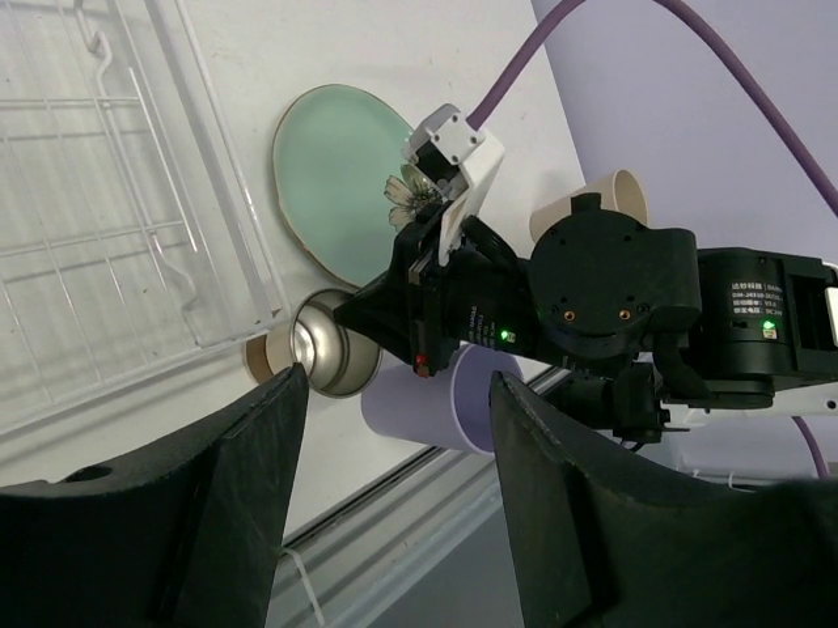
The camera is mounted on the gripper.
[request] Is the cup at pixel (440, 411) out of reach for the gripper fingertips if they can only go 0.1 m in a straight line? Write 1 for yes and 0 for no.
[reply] 1
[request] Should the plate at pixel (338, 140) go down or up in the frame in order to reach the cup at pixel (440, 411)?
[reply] down
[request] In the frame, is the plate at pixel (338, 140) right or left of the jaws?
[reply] left
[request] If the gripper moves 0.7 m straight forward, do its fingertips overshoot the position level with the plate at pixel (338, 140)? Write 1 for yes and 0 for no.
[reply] 1
